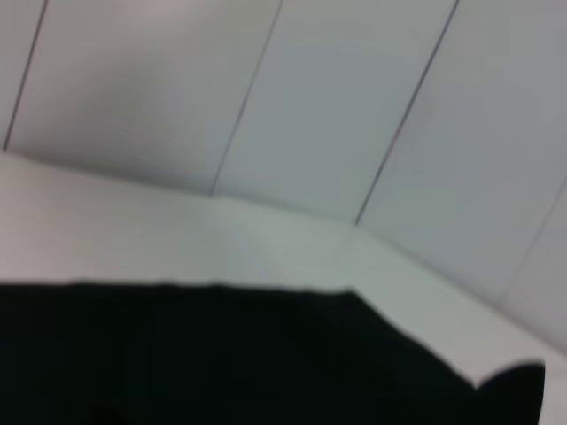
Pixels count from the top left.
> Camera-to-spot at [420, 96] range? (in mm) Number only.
1201
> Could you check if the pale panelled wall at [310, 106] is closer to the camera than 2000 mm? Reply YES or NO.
YES.
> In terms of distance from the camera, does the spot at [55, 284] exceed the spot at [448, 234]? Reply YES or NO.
NO.
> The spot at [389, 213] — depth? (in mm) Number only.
1226
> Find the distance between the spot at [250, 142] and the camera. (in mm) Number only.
1032
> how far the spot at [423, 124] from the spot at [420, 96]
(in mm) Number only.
65
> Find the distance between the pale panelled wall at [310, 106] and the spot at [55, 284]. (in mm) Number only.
691
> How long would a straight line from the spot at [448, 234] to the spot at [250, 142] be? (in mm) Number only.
449
